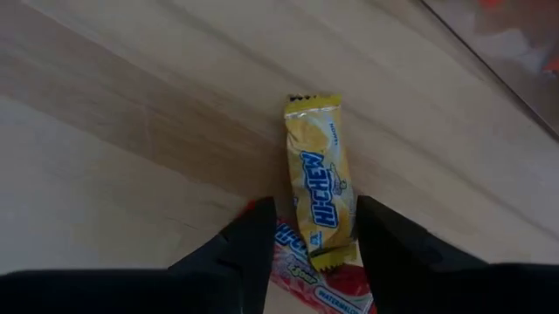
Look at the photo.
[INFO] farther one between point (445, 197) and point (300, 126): point (445, 197)
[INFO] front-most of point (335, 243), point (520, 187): point (335, 243)
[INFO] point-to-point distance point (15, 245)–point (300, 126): 10cm
